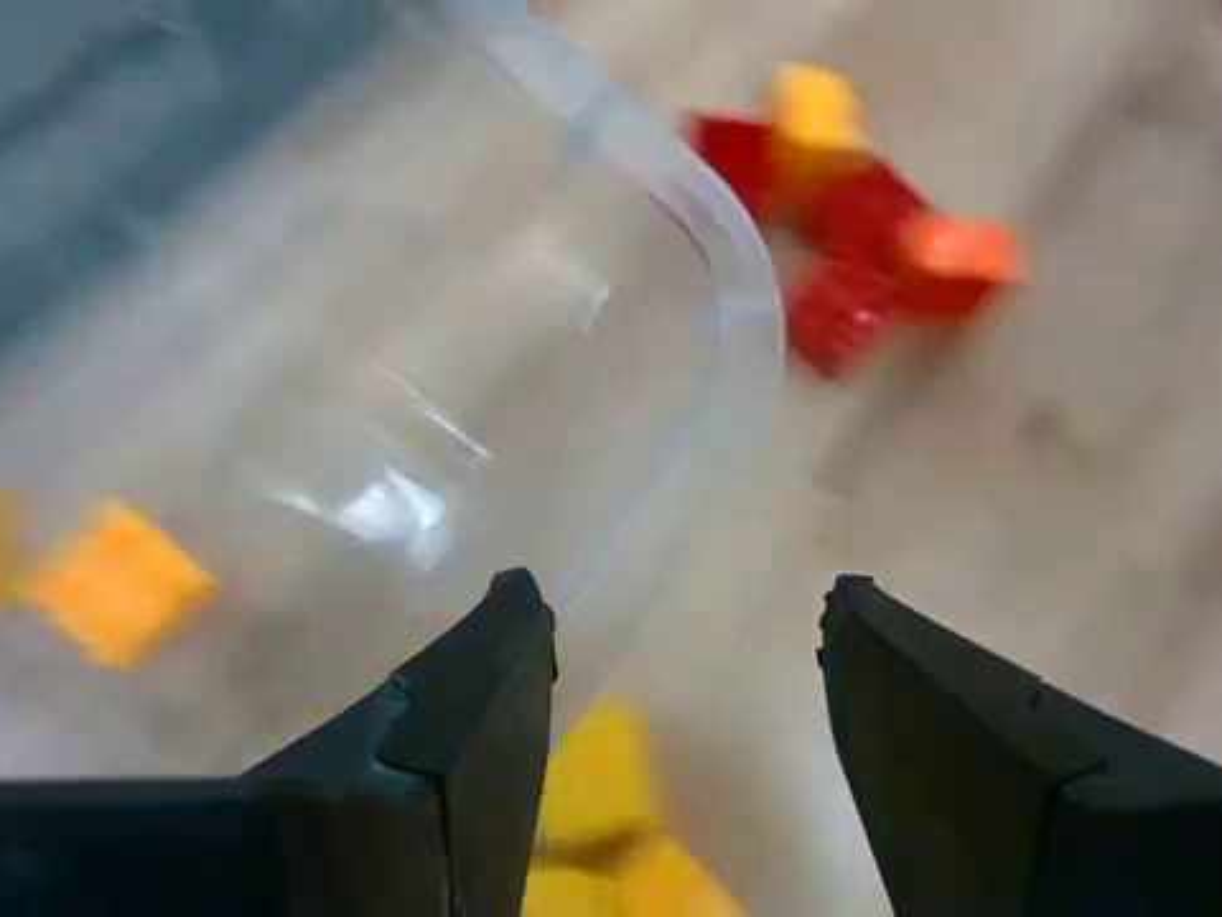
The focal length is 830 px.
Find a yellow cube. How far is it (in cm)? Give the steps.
Pixel: (821, 143)
Edges: (819, 67), (819, 187)
Apparent span = 187 - 67 = 120 px
True span ≈ 4.0 cm
Depth = focal length * true span / apparent span = 830 * 4.0 / 120 = 27.7 cm
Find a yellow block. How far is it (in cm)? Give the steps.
Pixel: (599, 801)
Edges: (583, 715), (603, 839)
Apparent span = sqrt((603 - 583)^2 + (839 - 715)^2) = 126 px
True span ≈ 3.0 cm
Depth = focal length * true span / apparent span = 830 * 3.0 / 126 = 19.8 cm
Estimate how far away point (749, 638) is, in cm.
24.8
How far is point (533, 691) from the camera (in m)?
0.088
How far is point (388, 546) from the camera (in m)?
0.255
